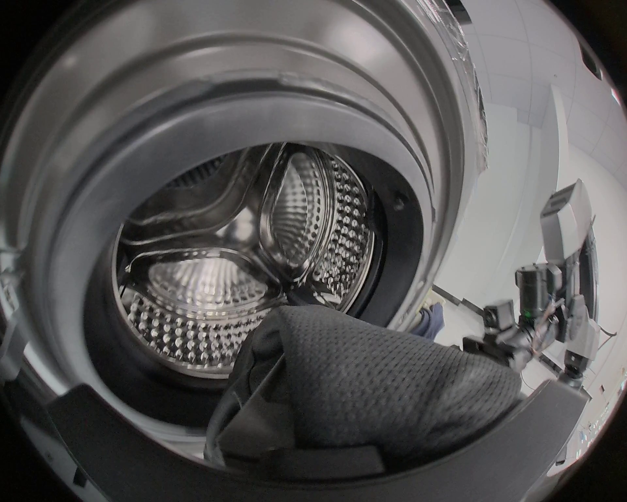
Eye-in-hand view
1. Point to an empty drum.
x=247, y=261
